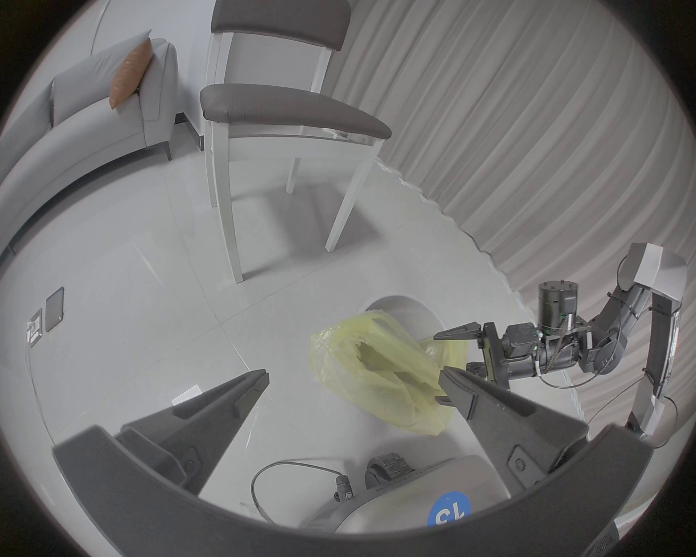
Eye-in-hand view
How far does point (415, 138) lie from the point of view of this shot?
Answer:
46.3 inches
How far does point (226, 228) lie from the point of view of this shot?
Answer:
13.5 inches
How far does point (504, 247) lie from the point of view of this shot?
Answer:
42.9 inches
